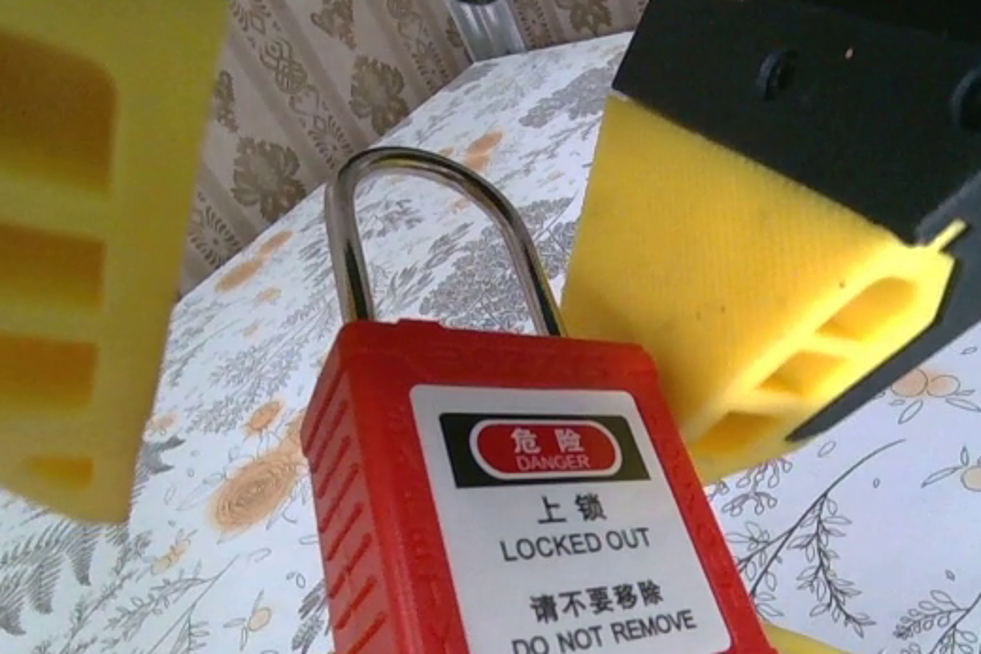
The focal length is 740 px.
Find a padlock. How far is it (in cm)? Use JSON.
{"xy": [548, 624], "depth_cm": 6.6}
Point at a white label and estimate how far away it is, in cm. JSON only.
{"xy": [581, 585], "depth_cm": 7.0}
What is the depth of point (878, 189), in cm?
6.9
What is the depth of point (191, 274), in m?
0.577
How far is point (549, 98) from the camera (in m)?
0.557
